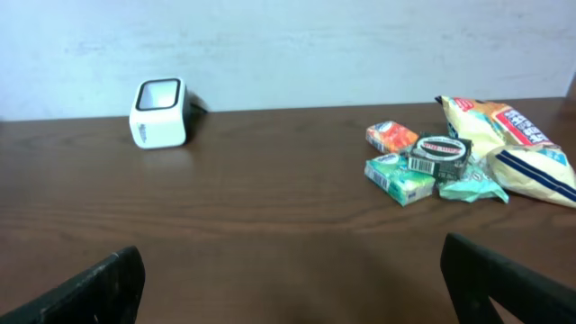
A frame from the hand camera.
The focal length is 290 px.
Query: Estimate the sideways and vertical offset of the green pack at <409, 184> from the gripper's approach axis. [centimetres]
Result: right: 14.7cm, down: 10.1cm
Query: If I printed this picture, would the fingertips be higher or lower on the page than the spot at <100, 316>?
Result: higher
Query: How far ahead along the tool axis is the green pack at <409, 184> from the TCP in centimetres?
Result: approximately 23.6cm
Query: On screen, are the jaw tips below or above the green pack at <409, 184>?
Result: below
